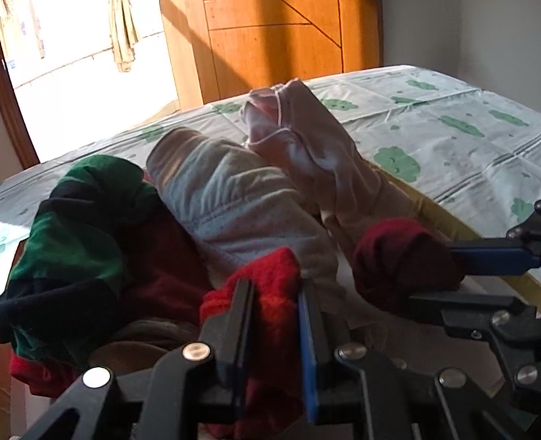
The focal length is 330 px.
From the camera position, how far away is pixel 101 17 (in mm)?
2070

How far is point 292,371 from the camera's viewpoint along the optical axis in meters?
0.103

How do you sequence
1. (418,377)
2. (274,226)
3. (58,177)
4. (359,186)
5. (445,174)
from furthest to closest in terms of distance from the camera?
1. (58,177)
2. (445,174)
3. (359,186)
4. (274,226)
5. (418,377)

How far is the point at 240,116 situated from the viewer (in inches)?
18.13

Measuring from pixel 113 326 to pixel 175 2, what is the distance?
4.702 feet

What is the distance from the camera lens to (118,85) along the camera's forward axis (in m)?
2.407

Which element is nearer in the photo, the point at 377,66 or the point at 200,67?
the point at 377,66

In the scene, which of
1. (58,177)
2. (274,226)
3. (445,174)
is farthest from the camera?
(58,177)

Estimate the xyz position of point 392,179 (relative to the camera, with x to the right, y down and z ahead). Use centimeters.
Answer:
(9.6, -3.1, 24.4)

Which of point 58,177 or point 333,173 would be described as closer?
point 333,173

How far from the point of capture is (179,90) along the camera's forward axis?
1.450 m

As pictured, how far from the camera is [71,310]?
112mm

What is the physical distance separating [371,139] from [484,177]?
0.448 feet

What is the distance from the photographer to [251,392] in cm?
9.8

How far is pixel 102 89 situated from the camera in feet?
7.590

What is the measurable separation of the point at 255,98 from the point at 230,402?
0.568 ft

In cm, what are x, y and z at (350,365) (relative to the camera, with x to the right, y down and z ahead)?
(2.0, 3.7, 7.5)

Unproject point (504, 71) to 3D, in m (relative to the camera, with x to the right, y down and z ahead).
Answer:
(0.644, -0.401, 0.659)

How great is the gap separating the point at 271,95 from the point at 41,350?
0.612 feet

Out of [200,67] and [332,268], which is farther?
[200,67]

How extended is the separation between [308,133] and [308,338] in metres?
0.132

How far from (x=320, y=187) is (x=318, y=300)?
0.090 m

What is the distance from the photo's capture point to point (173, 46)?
4.253 feet
